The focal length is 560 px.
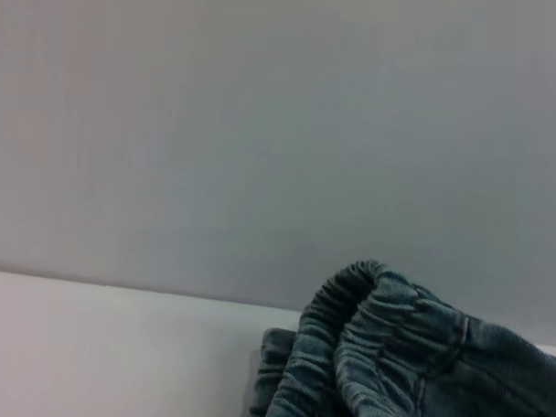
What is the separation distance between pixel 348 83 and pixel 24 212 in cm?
16.2

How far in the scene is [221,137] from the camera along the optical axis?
24.9cm

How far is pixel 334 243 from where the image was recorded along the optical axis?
0.293 metres

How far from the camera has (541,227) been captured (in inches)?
11.75

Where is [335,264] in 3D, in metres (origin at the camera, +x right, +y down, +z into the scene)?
(0.031, 0.031, 0.302)

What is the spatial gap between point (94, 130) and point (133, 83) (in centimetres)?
2.9

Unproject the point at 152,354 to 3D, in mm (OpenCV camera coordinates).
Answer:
(-62, 72, 276)

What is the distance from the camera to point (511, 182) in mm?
278

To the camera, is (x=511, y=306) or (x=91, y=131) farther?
(x=511, y=306)

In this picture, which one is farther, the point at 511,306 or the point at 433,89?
the point at 511,306

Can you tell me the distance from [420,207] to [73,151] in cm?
16.8

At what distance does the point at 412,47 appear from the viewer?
23.1 centimetres

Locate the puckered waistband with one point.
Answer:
[373,350]

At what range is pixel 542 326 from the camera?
0.350 m

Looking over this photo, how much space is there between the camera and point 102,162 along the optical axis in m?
0.252

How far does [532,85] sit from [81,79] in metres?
0.192

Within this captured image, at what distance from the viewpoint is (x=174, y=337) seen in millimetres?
288
